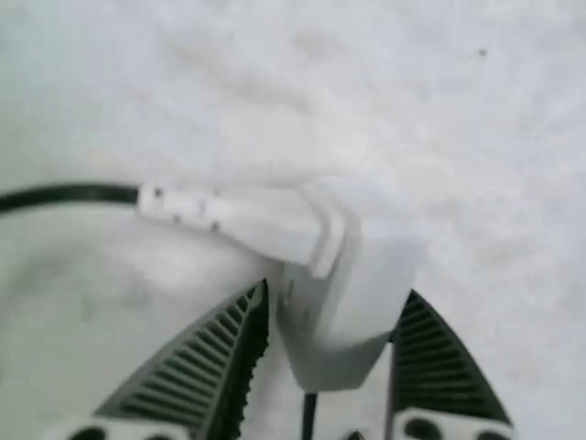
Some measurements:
depth reading for the point at (x=476, y=348): 142 mm.
depth reading for the point at (x=172, y=297): 128 mm.
depth reading for the point at (x=162, y=302): 129 mm.
depth reading for the point at (x=579, y=324): 140 mm.
depth reading for the point at (x=374, y=375): 146 mm.
depth reading for the point at (x=219, y=115): 106 mm.
the point at (x=357, y=23) depth: 99 mm.
